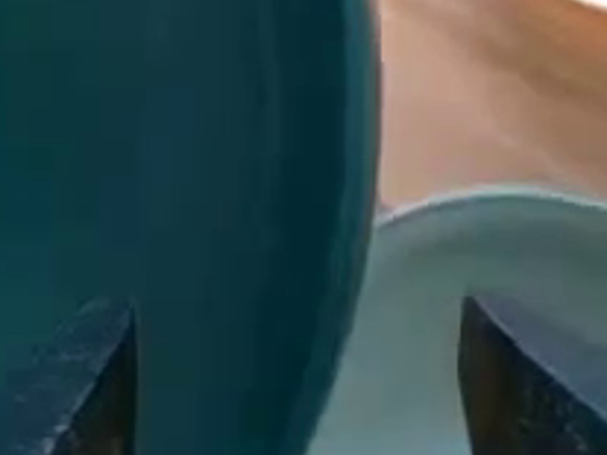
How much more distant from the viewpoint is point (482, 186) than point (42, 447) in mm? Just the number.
281

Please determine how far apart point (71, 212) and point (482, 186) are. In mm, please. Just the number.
217

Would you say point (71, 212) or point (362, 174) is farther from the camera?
point (71, 212)

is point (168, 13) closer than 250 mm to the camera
Yes.

